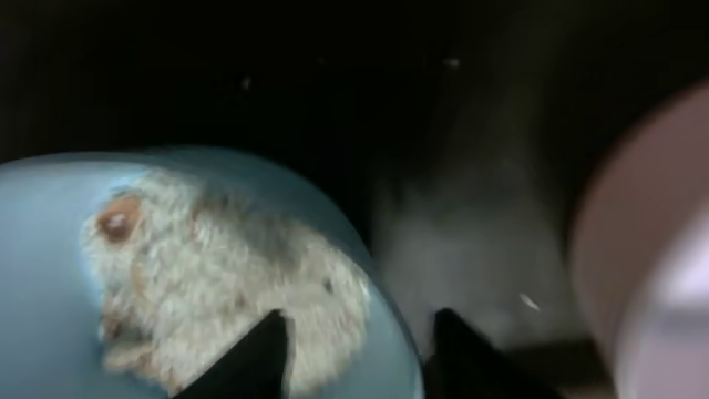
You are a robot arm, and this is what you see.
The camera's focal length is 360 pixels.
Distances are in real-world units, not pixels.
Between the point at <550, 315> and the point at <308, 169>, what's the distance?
9.9 cm

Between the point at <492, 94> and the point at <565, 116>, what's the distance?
2.2 cm

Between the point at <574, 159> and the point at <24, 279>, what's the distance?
15.7 cm

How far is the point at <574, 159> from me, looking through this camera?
10.3 cm

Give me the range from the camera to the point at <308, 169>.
10.6 cm

